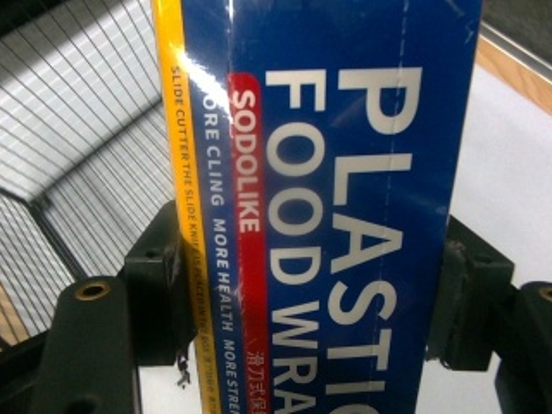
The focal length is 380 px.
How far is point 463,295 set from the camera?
0.068 meters

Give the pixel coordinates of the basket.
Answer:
[26,156]

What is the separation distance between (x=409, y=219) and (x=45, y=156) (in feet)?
1.270

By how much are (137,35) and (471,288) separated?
0.368 meters

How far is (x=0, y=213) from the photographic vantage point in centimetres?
36.2

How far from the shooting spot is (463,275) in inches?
2.65

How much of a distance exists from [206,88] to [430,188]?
41 millimetres

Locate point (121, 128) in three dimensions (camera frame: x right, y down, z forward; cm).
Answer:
(-15.9, -8.1, 38.0)

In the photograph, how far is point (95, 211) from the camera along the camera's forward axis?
0.354m

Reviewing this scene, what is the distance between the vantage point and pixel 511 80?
37.2cm

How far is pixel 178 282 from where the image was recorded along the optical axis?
67mm

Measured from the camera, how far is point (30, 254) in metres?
0.346

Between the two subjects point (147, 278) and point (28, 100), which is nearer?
point (147, 278)

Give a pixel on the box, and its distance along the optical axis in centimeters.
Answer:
(328,207), 6.4 centimeters

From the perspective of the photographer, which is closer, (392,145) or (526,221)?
(392,145)

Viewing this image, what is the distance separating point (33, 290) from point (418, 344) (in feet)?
1.197

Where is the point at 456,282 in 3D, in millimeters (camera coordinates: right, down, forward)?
(32, 14, 69)

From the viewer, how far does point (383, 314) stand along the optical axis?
0.239 feet
